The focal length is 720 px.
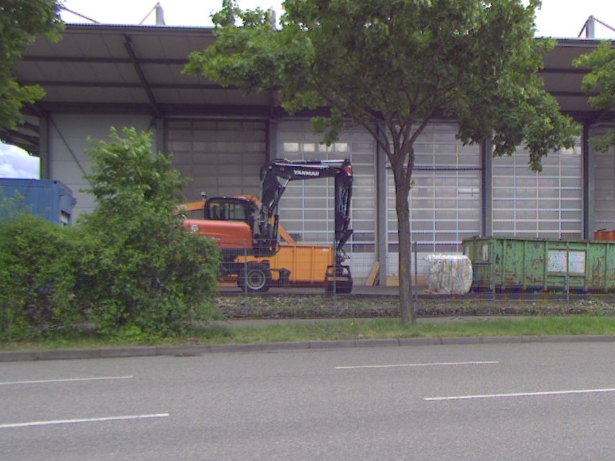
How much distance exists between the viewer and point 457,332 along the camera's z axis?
51.6 ft

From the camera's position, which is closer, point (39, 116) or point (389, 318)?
point (389, 318)

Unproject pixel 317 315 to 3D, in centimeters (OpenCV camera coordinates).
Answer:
(30, 217, 1913)

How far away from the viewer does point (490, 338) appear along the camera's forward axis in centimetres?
1547

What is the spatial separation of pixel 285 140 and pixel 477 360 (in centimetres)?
2333

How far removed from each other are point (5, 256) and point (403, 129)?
8.54 m

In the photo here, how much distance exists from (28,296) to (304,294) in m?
8.22

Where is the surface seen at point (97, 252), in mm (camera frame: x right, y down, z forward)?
(-3967, 419, 14175)

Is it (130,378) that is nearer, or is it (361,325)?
(130,378)

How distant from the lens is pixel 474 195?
33.7 metres

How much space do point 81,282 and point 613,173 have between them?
2750 cm

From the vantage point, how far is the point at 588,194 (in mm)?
33499

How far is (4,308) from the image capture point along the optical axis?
14.1m

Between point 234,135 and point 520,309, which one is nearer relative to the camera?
point 520,309

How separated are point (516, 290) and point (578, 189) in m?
13.3

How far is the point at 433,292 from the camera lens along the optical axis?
2214 cm

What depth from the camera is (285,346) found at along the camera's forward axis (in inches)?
554

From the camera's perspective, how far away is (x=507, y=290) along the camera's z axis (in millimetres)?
22716

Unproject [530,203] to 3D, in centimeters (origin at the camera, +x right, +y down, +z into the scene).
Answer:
(1069, -124, 3384)

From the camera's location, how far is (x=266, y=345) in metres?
14.2

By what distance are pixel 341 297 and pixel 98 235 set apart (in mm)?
8531

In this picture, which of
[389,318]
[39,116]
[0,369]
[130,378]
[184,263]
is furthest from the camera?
[39,116]

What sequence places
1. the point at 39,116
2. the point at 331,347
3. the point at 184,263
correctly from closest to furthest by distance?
1. the point at 331,347
2. the point at 184,263
3. the point at 39,116
